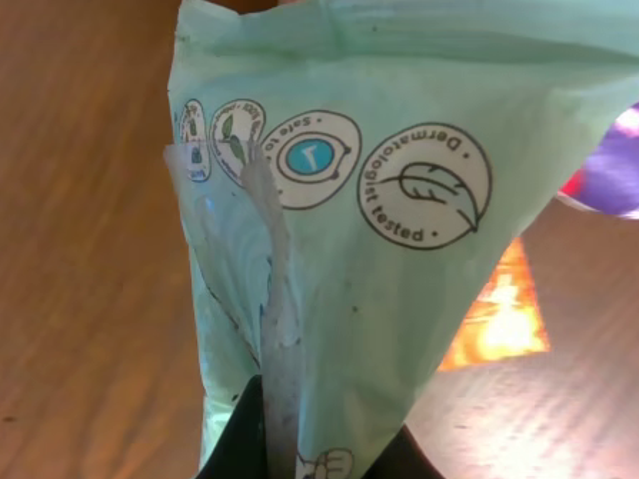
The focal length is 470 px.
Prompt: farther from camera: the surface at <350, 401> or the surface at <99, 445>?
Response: surface at <99, 445>

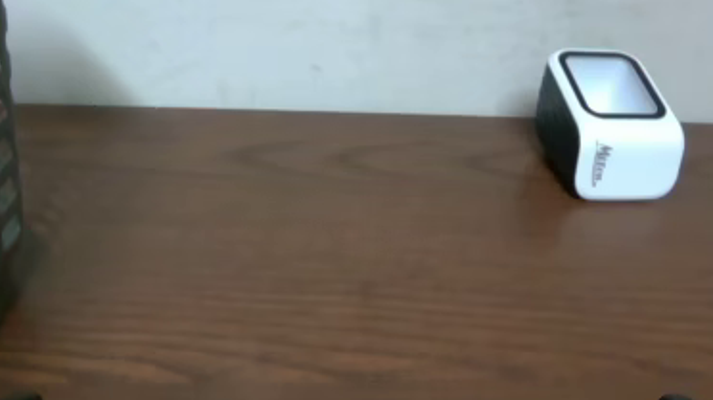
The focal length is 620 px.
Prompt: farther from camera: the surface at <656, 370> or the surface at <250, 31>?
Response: surface at <250, 31>

